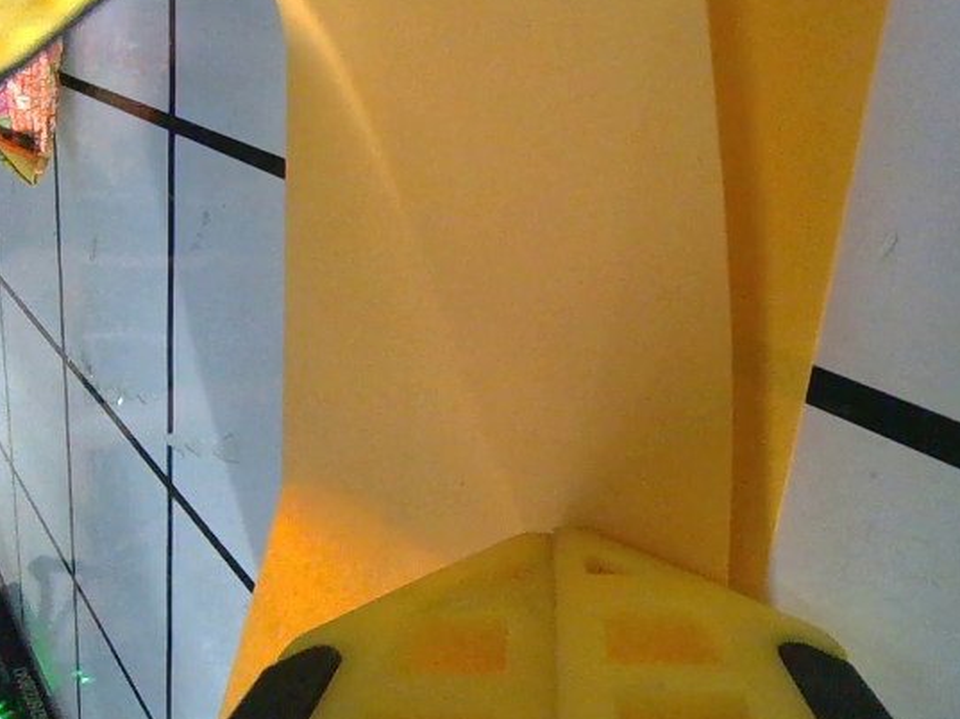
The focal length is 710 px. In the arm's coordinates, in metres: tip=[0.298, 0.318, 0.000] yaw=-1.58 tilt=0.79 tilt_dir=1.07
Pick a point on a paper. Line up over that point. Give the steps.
Paper: pixel (506, 231)
Where the gripper would land: (554, 570)
Gap right in the picture: about -0.004 m
Gap up in the picture: about 0.045 m
Picture right, in the arm's axes = (cos(yaw), sin(yaw)) = (cos(-1.58), sin(-1.58)) = (-0.009, -1.000)
Picture up, in the arm's axes = (-sin(yaw), cos(yaw)) = (1.000, -0.009)
Move = gap right * picture right + gap up * picture up = -0.004 * (-0.009, -1.000) + 0.045 * (1.000, -0.009) = (0.045, 0.004) m
New position = tip + move = (0.298, 0.318) + (0.045, 0.004) = (0.343, 0.322) m
Distance to move = sqrt(0.045^2 + 0.004^2) = 0.045 m
Lined up before the move (within 0.02 m)? 0.045 >= 0.02, so no
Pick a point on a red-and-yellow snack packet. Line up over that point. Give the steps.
Red-and-yellow snack packet: pixel (22, 115)
Where the gripper would land: (554, 570)
Gap right in the picture: about -0.197 m
Gap up in the picture: about 0.081 m
Picture right, in the arm's axes = (cos(yaw), sin(yaw)) = (cos(-1.58), sin(-1.58)) = (-0.009, -1.000)
Picture up, in the arm's axes = (-sin(yaw), cos(yaw)) = (1.000, -0.009)
Move = gap right * picture right + gap up * picture up = -0.197 * (-0.009, -1.000) + 0.081 * (1.000, -0.009) = (0.083, 0.196) m
New position = tip + move = (0.298, 0.318) + (0.083, 0.196) = (0.381, 0.514) m
Distance to move = sqrt(0.083^2 + 0.196^2) = 0.213 m
Lined up before the move (within 0.02 m)? 0.213 >= 0.02, so no
